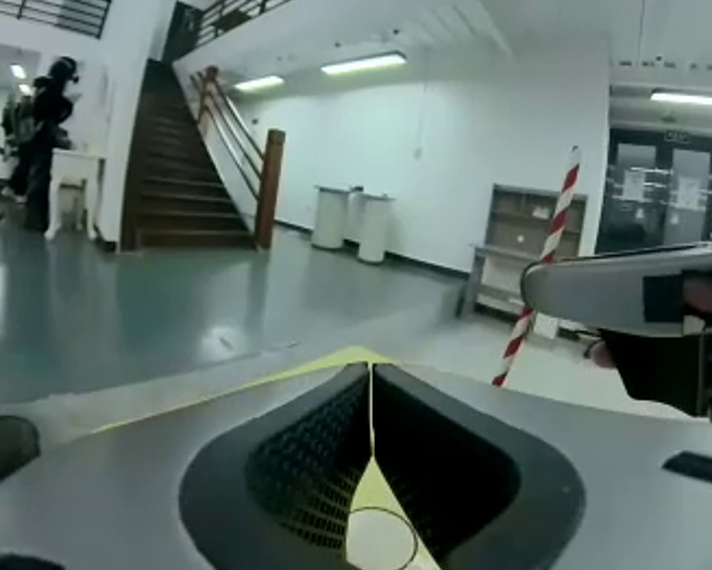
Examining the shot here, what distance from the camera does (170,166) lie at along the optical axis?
133.76 inches

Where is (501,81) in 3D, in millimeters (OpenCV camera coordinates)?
(1474, -1972, 2690)

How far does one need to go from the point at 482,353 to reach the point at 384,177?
2275mm

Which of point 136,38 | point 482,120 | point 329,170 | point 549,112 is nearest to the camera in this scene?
point 136,38

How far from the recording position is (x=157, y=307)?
1.729m

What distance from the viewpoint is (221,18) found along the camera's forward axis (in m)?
3.982

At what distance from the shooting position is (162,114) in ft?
12.788

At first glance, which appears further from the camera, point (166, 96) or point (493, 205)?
point (166, 96)

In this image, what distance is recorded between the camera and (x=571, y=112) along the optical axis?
7.875 feet

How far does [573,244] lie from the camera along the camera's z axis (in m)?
2.599

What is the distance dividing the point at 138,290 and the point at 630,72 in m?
4.879

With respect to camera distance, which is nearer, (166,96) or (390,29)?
(390,29)

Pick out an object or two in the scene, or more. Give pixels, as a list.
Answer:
- cup [382,538]

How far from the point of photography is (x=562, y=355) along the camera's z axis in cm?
244.1

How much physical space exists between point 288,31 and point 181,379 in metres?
3.558

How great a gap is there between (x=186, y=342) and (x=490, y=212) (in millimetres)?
2764

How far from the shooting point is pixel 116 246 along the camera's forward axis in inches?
93.48

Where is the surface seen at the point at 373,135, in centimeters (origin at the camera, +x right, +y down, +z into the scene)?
(20.5, -178.7, 369.8)
